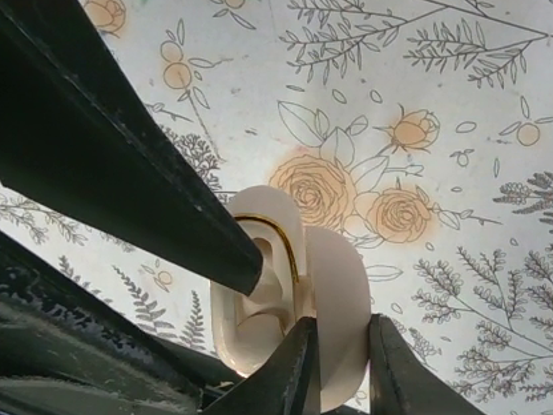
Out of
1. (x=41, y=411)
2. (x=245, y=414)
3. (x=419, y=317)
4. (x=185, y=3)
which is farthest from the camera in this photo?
(x=41, y=411)

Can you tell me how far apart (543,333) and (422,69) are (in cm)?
13.7

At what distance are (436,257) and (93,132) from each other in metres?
0.19

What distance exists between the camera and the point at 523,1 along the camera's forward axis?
21.5 cm

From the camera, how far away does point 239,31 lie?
248 millimetres

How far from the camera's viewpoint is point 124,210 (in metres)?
0.13

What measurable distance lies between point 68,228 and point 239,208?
186 mm

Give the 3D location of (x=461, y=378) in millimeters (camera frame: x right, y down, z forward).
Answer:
(95, 87, 279)

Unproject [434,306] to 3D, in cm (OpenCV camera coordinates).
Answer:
(7.6, 4.8, 26.9)

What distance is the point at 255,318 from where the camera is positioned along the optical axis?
0.15 meters

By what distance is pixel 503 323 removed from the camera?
0.863ft

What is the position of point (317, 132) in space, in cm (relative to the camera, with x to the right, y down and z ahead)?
(1.8, -3.2, 25.4)

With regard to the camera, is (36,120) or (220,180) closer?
(36,120)

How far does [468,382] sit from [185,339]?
0.15m

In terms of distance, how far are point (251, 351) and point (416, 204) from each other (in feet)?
0.42

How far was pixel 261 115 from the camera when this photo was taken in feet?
0.85

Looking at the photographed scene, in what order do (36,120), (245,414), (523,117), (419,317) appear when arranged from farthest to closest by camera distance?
(419,317) > (523,117) > (36,120) > (245,414)

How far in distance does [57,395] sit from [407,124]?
10.30 inches

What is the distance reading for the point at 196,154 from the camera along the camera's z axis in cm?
27.3

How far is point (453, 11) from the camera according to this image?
223 mm

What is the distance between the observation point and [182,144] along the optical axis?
0.896 ft

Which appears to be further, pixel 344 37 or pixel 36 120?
pixel 344 37

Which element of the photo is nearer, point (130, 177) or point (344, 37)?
point (130, 177)
